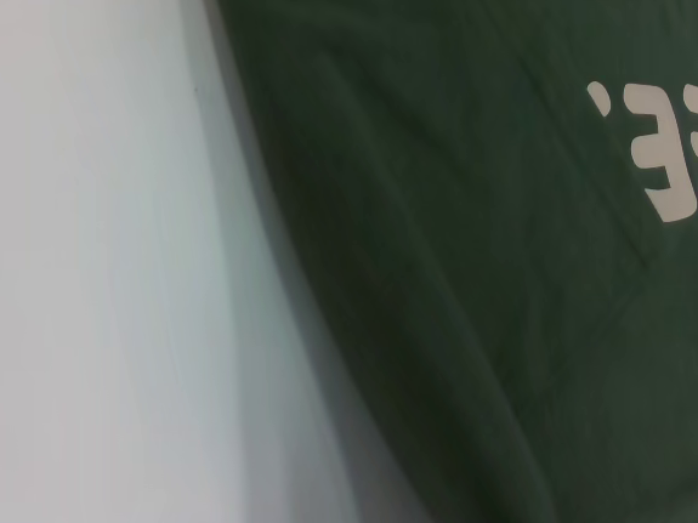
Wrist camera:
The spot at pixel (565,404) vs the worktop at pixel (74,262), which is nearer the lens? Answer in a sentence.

Of the spot at pixel (565,404) and the worktop at pixel (74,262), the camera is closer to the worktop at pixel (74,262).

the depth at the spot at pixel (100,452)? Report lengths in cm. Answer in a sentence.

The z-distance from the camera to the spot at pixel (100,452) is 15.5 centimeters.

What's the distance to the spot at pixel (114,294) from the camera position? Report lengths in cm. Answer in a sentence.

Along the camera's viewing axis, the spot at pixel (114,294) is 16.3 centimeters out.

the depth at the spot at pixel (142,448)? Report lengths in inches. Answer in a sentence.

The camera sees the spot at pixel (142,448) at a depth of 6.3 inches.

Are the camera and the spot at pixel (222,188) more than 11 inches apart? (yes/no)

No.

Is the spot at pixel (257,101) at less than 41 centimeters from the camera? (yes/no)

Yes.

